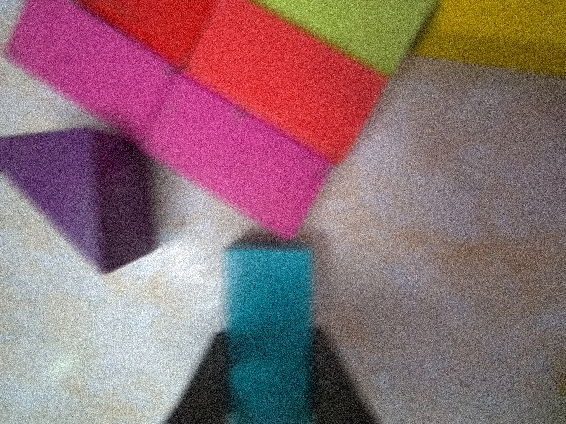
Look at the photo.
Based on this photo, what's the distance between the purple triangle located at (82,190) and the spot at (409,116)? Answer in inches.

The Euclidean distance from the purple triangle located at (82,190) to the spot at (409,116) measures 4.5 inches.

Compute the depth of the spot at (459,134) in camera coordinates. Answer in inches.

From where the picture was taken, the spot at (459,134) is about 3.7 inches away.

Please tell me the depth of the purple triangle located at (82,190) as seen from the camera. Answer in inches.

Looking through the camera, the purple triangle located at (82,190) is about 2.7 inches away.

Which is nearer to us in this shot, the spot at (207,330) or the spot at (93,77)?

Between the spot at (207,330) and the spot at (93,77), the one more in the foreground is the spot at (93,77).

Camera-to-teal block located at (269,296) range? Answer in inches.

The distance from the camera to the teal block located at (269,296) comes out to 3.3 inches.

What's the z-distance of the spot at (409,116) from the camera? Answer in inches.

The range from the camera to the spot at (409,116) is 3.7 inches.

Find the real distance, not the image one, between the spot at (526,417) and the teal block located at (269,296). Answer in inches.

The spot at (526,417) and the teal block located at (269,296) sit about 4.3 inches from each other.

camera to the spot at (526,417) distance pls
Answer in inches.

In this image, the depth of the spot at (526,417) is roughly 4.1 inches.

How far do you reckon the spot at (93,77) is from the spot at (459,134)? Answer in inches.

The 3D distance between the spot at (93,77) and the spot at (459,134) comes to 5.2 inches.

